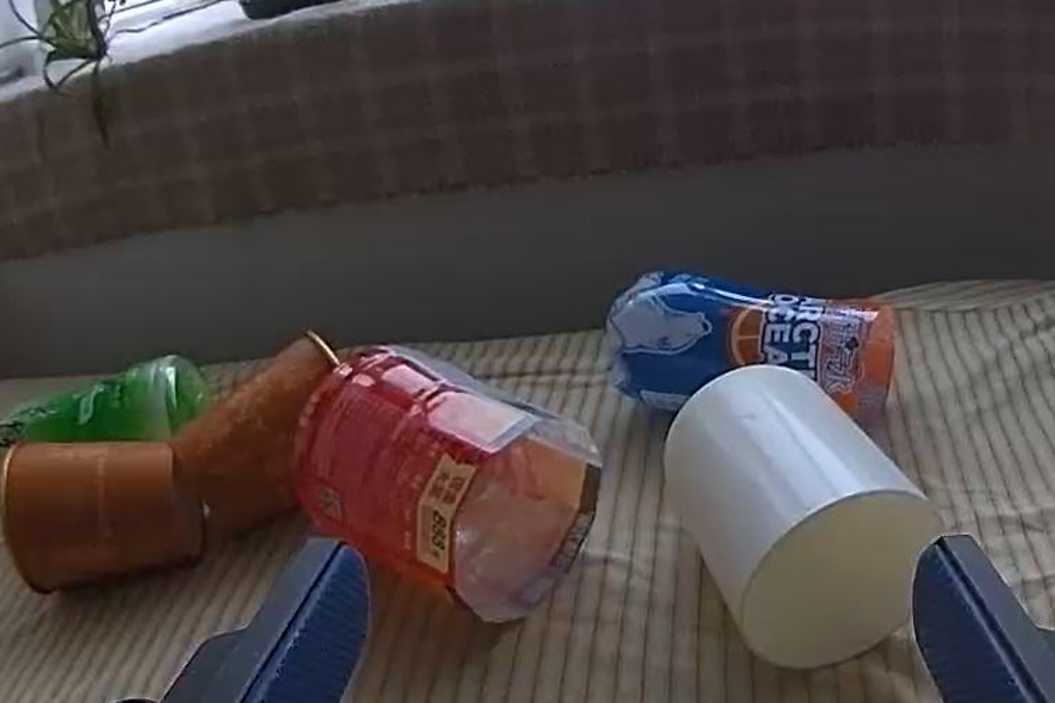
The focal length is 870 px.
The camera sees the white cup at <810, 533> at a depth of 9.6 in.
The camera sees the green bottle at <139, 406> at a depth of 14.1 in.
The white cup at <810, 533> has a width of 2.7 in.
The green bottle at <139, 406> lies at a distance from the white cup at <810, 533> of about 12.2 in.
